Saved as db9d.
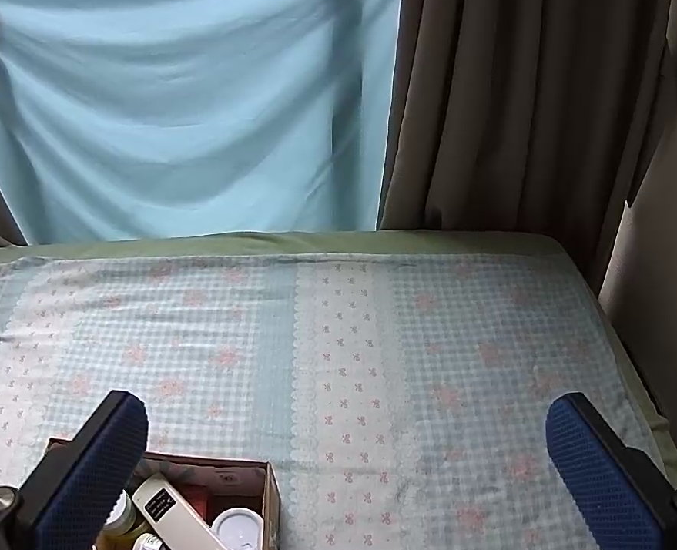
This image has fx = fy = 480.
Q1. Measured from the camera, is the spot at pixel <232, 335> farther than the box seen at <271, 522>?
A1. Yes

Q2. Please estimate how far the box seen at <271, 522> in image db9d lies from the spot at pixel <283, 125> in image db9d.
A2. 85.2 centimeters

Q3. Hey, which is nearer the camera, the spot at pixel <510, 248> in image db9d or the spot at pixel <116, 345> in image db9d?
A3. The spot at pixel <116, 345> in image db9d

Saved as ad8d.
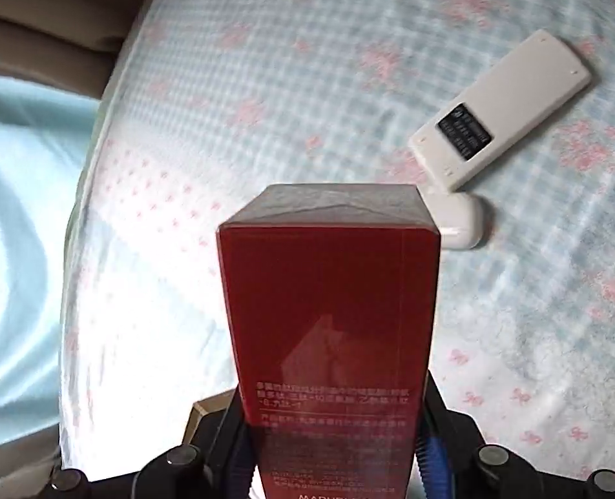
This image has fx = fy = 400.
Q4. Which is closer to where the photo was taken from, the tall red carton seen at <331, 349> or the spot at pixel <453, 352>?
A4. The tall red carton seen at <331, 349>

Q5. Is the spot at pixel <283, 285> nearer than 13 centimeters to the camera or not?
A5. Yes

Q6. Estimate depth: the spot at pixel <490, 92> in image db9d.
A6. 82.1 centimeters

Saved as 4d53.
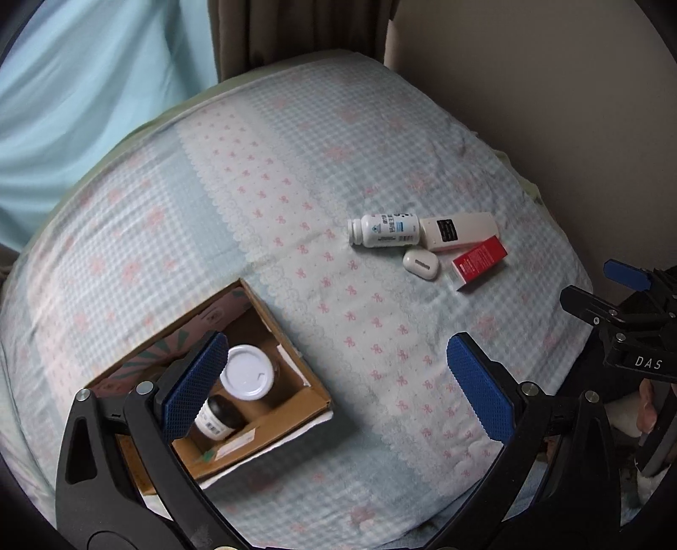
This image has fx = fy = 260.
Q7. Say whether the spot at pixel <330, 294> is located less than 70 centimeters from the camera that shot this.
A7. Yes

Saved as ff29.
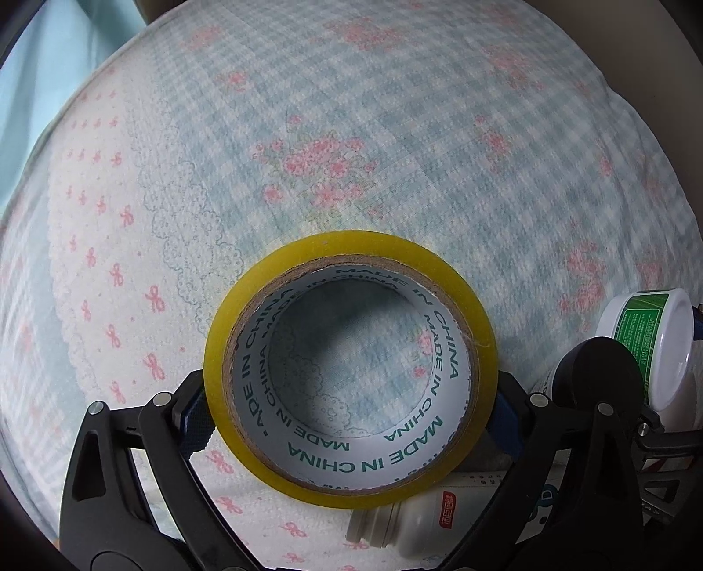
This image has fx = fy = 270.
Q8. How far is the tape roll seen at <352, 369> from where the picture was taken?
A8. 10.1 centimeters

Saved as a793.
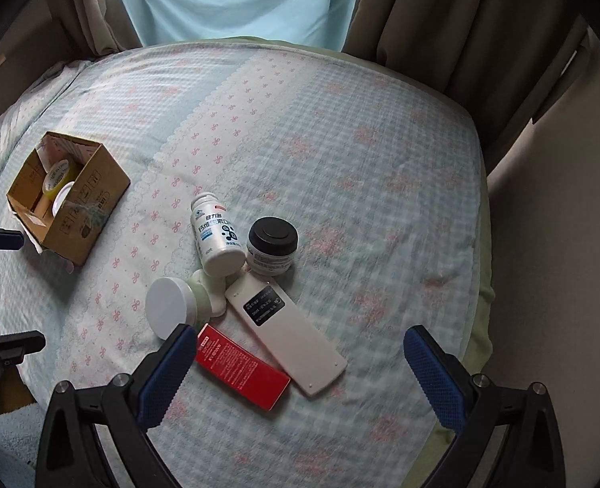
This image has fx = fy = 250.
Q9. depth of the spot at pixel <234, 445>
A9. 20.0 centimeters

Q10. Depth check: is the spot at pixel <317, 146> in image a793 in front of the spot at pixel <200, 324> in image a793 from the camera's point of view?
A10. No

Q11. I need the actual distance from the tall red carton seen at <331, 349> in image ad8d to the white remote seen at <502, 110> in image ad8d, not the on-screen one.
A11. 26.5 centimeters

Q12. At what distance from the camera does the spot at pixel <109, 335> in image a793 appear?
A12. 23.8 centimeters

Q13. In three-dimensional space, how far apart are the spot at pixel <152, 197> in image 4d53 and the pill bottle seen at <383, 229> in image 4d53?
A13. 43.6 centimeters

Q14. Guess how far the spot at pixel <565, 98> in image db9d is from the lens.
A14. 82.1 centimeters

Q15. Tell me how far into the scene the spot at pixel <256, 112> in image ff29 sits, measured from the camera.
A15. 12.5 centimeters

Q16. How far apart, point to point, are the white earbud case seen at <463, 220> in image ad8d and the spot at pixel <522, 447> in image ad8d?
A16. 19.3 centimeters

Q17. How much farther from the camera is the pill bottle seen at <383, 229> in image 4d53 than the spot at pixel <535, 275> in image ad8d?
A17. 10.5 centimeters

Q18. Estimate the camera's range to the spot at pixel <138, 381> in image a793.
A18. 6.1 centimeters

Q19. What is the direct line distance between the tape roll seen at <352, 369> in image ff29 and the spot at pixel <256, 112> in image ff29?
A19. 13.9 centimeters

